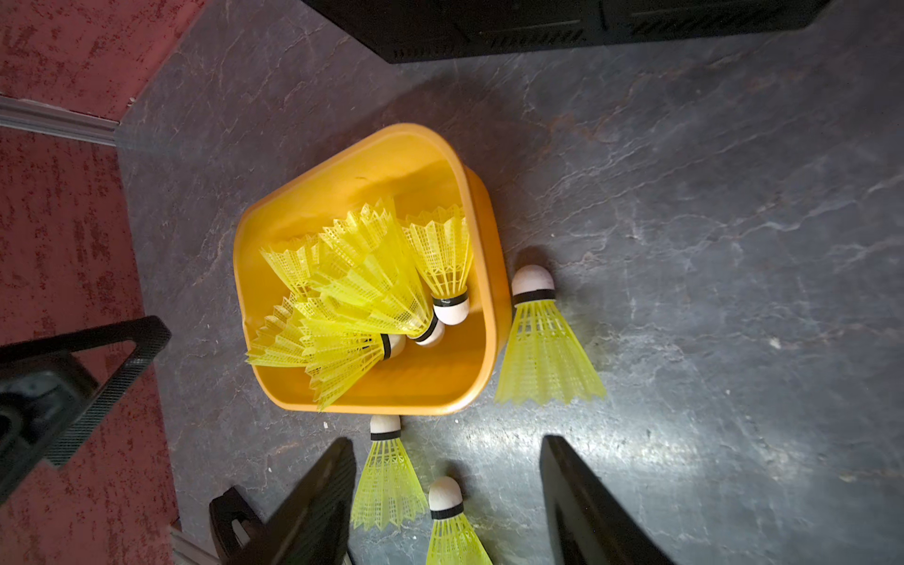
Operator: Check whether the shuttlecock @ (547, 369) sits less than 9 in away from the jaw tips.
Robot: yes
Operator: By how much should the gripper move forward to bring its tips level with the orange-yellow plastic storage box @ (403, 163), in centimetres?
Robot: 17.6 cm forward.
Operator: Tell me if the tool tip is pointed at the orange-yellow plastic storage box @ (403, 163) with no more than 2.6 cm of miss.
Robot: no
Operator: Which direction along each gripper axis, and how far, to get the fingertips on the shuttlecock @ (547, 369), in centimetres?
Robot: 5.4 cm right / 3.1 cm down / 7.1 cm forward.
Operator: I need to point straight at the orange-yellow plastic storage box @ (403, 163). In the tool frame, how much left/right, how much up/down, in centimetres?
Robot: 3.3 cm left / 5.4 cm up.
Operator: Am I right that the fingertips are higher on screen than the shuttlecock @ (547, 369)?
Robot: No.
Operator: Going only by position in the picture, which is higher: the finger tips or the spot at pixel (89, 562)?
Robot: The finger tips.
